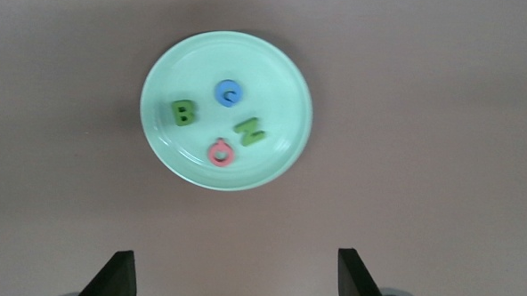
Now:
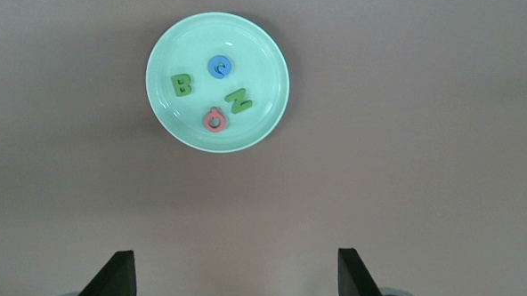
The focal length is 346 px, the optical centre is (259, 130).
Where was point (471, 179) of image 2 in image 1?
[506, 217]
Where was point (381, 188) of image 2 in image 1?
[406, 227]
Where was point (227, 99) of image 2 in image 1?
[236, 129]
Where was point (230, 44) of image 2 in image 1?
[241, 66]
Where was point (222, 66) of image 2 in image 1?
[232, 92]
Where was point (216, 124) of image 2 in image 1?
[223, 157]
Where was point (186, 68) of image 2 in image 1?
[189, 93]
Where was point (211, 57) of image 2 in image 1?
[219, 81]
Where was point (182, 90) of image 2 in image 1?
[183, 119]
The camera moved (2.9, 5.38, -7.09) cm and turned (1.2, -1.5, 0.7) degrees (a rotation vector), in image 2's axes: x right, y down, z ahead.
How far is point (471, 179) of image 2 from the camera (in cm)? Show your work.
Same point in image 1: (506, 217)
Lens distortion: small
With the camera's turn undone = (506, 217) rotated by (-1.2, 1.5, -0.7) degrees = (522, 223)
Shift in x = 522 - 471 = 51 px
Pixels from centre = 522 - 259 = 263 px
Depth = (focal length · move right - pixels from centre · move ahead) / shift = (346 · 2.9 - 263 · (-7.09)) / 51 = (1003.4 - (-1864.67)) / 51 = 2868.07 / 51 = 56.2 cm
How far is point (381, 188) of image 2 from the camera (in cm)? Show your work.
Same point in image 1: (406, 227)
Lens distortion: small
With the camera's turn undone = (406, 227) rotated by (-1.2, 1.5, -0.7) degrees = (419, 234)
Shift in y = 234 - 188 = 46 px
Pixels from centre = 234 - 130 = 104 px
Depth = (focal length · move down - pixels from centre · move ahead) / shift = (346 · 5.38 - 104 · (-7.09)) / 46 = (1861.48 - (-737.36)) / 46 = 2598.84 / 46 = 56.5 cm
